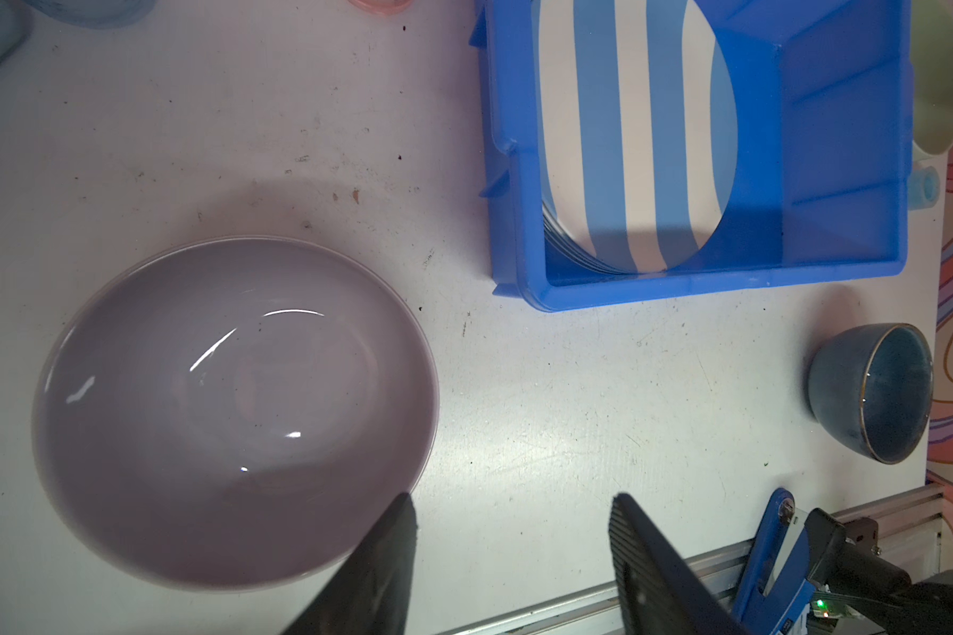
Say someone nudges the lavender bowl seen at (235, 397) straight toward the middle of the picture. Would it slide left or right?
Right
To move the blue-and-white striped plate seen at (633, 78) to the centre of the picture, should it be slid left or right?
Left
